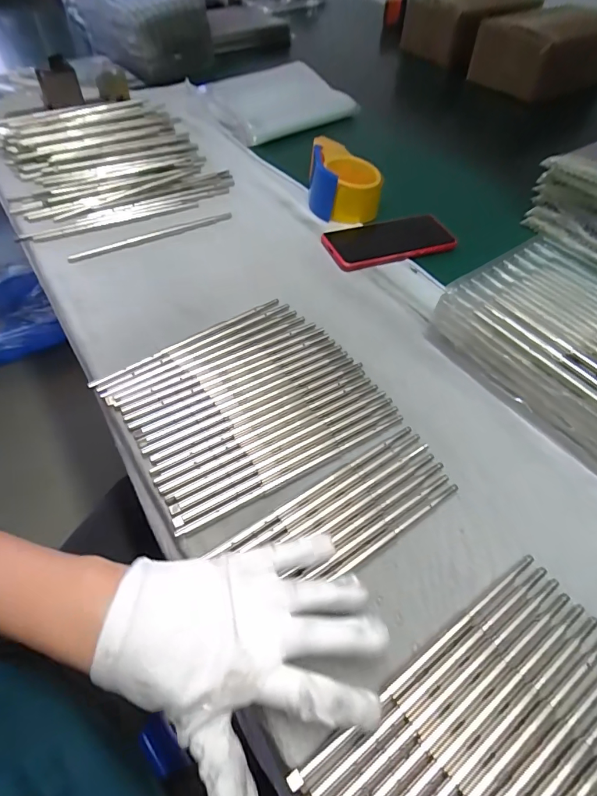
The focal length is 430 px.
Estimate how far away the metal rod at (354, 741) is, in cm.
27.6
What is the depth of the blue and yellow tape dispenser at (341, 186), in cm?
60.9
